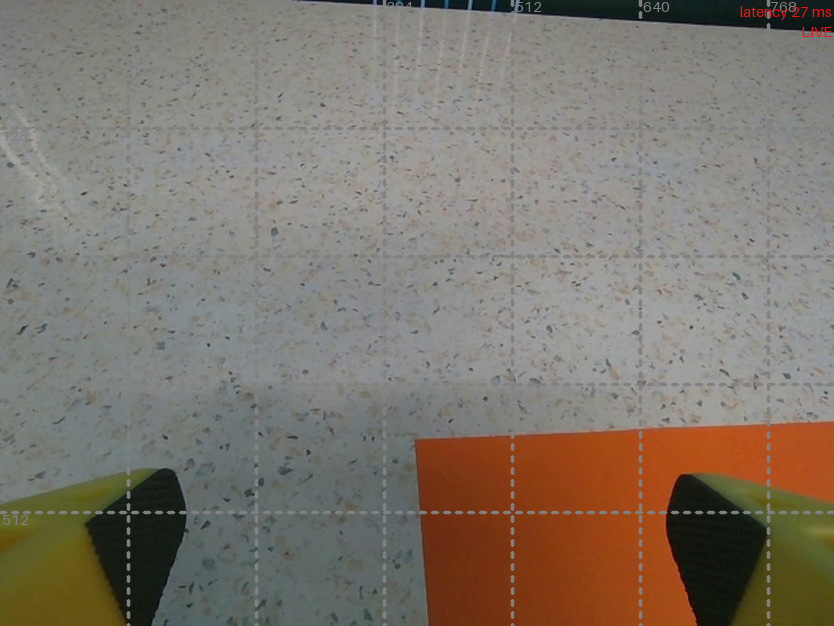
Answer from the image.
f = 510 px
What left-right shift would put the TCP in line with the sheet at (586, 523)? 0.051 metres right.
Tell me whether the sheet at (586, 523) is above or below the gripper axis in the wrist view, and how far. 0.059 metres down.
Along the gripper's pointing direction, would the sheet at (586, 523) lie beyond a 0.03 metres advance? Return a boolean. True
